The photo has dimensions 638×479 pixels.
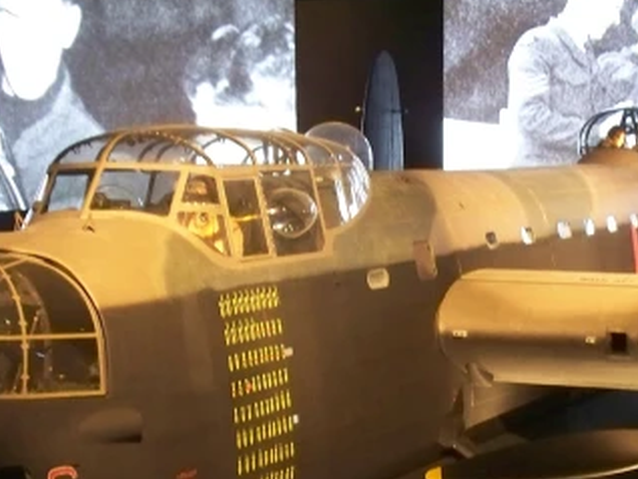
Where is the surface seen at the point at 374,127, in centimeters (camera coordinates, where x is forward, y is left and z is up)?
(2270, -90, 182)

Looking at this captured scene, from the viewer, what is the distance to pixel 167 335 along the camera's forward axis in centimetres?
732

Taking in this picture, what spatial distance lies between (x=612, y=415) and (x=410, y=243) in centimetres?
323

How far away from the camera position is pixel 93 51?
67.0 ft

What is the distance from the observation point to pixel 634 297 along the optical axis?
9264 millimetres

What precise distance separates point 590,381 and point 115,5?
43.6 ft

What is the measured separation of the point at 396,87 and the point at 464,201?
12.8 m

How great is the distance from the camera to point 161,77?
20.9 m

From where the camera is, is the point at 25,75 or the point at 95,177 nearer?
the point at 95,177

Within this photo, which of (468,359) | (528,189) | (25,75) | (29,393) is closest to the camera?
(29,393)

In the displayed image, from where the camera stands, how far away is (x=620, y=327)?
9040 millimetres

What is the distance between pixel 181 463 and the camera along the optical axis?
7.31 meters

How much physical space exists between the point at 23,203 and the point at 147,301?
42.7ft

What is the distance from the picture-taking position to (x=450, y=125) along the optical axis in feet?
75.5

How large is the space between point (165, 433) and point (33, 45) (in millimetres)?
13675

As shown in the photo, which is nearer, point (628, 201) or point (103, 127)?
point (628, 201)

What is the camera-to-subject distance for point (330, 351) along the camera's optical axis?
27.6ft

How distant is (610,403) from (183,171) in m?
5.15

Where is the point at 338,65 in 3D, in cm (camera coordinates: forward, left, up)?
(2579, -36, 320)

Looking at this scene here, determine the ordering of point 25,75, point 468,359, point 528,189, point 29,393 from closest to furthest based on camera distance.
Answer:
point 29,393 < point 468,359 < point 528,189 < point 25,75

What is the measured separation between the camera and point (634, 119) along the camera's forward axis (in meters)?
15.3

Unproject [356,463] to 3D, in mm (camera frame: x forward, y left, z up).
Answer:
(8574, -231, -1398)

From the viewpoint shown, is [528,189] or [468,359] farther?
[528,189]
